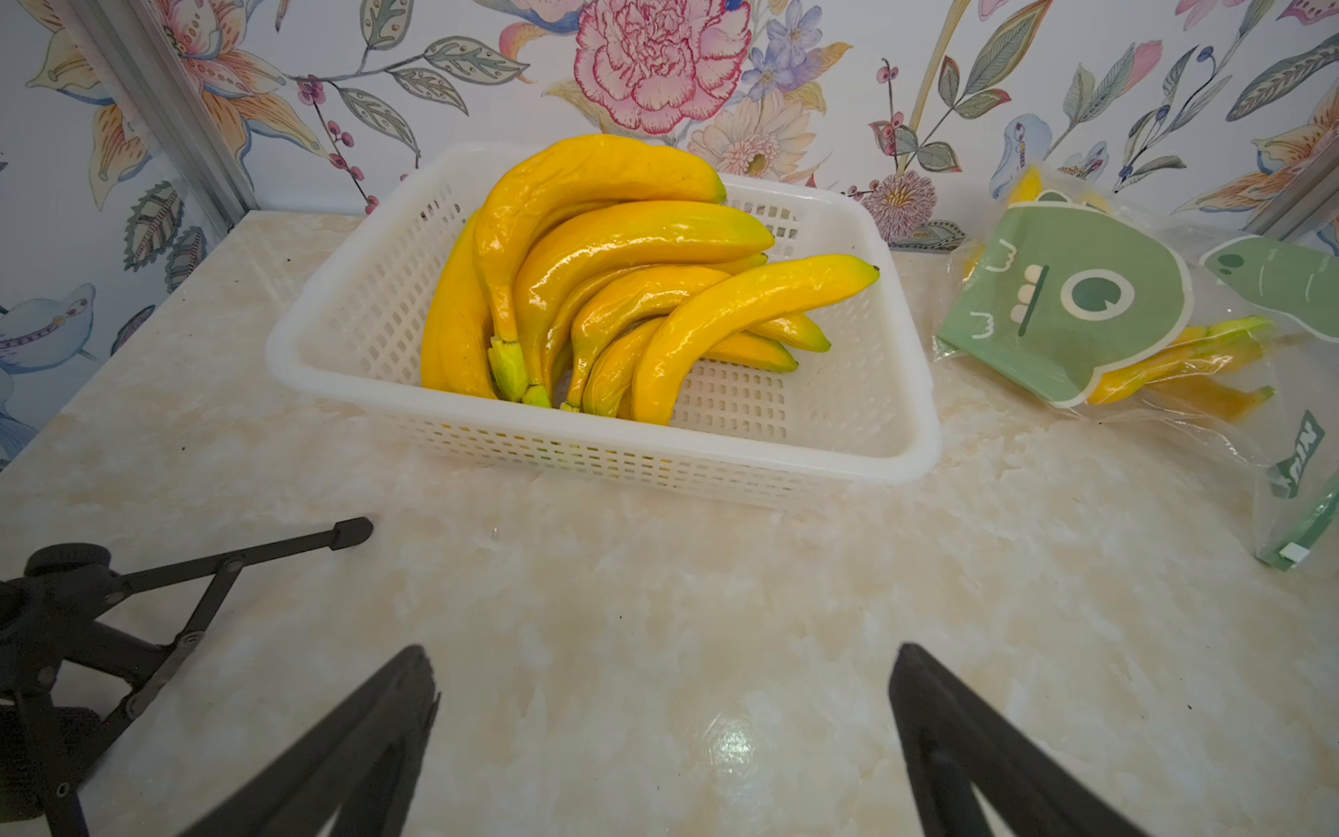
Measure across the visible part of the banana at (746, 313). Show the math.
Actual size ≈ 15.1 cm
Edge pixels: (633, 391), (834, 255)
Size in the image = √((834 - 633)² + (391 - 255)²) = 243 px
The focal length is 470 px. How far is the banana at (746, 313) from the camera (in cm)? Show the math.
Distance = focal length × actual size / size in the image = 470 × 15.1 / 243 = 29.2 cm
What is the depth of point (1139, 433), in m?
0.397
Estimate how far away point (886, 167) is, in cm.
50.9
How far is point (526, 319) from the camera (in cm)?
29.8
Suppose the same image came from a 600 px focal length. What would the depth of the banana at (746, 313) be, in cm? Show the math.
Distance = focal length × actual size / size in the image = 600 × 15.1 / 243 = 37.3 cm
